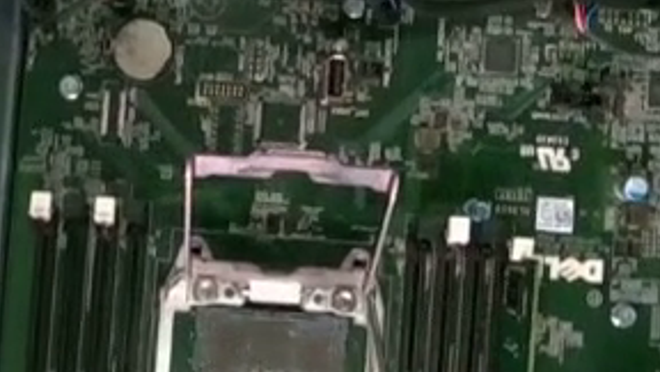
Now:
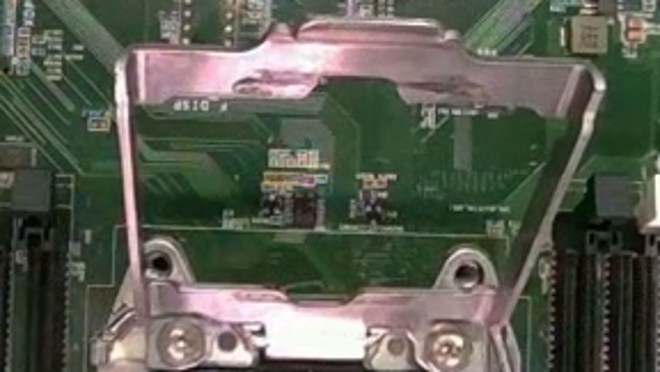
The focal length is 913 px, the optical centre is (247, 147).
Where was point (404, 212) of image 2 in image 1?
[326, 228]
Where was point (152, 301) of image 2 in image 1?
[192, 269]
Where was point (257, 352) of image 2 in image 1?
[244, 298]
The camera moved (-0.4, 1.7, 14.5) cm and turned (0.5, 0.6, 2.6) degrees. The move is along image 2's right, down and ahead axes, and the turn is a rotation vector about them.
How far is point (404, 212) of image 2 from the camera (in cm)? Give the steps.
Match in image 1: (326, 228)
Lens distortion: small
Corrected for the turn = (326, 228) rotated by (-0.5, -0.6, -2.6) degrees = (320, 233)
Shift in x = 320 − 404 = -84 px
Pixels from centre = 320 − 247 = 73 px
Depth = (focal length × move right − pixels from centre × move ahead) / shift = (913 × (-0.4) − 73 × 14.5) / (-84) = (-365.2 − 1058.5) / (-84) = -1423.7 / (-84) = 16.9 cm
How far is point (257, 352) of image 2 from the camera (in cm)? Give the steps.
Match in image 1: (244, 298)
Lens distortion: small
Corrected for the turn = (244, 298) rotated by (-0.5, -0.6, -2.6) degrees = (241, 306)
Shift in y = 306 − 352 = -46 px
Pixels from centre = 306 − 147 = 159 px
Depth = (focal length × move down − pixels from centre × move ahead) / shift = (913 × 1.7 − 159 × 14.5) / (-46) = (1552.1 − 2305.5) / (-46) = -753.4 / (-46) = 16.4 cm
